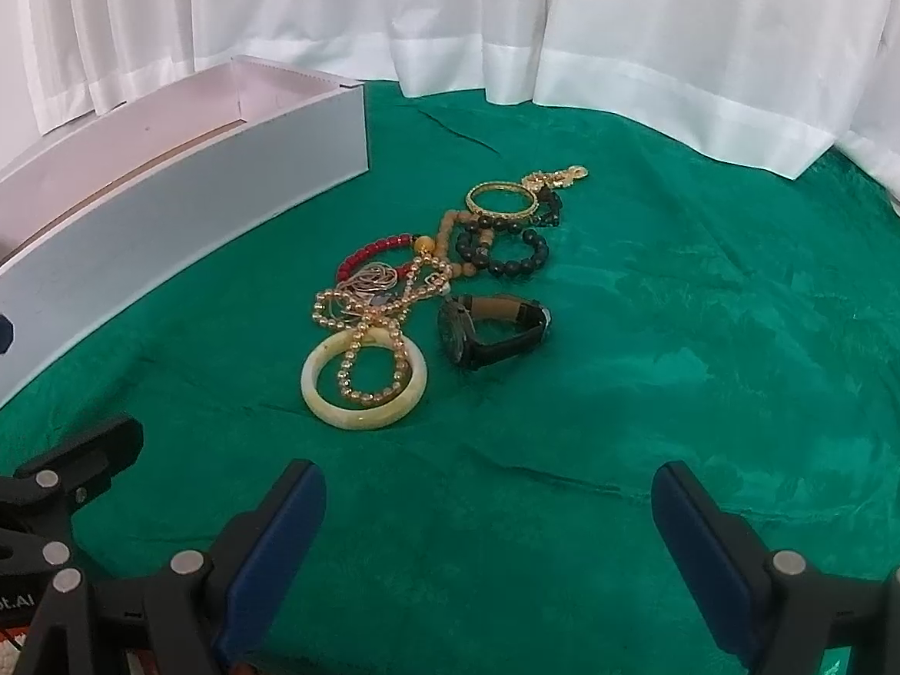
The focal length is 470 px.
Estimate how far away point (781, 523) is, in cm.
22.3
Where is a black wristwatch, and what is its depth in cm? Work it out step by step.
Location: (492, 329)
Edge pixels: (438, 332), (548, 332)
Apparent span = 548 - 438 = 110 px
Real span ~ 7.1 cm
Depth = focal length * real span / apparent span = 470 * 7.1 / 110 = 30.3 cm
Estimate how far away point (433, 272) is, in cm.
36.2
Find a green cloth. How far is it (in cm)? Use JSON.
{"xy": [725, 354], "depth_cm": 31.6}
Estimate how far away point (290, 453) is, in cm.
24.5
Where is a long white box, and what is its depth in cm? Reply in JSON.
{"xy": [133, 254], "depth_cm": 30.8}
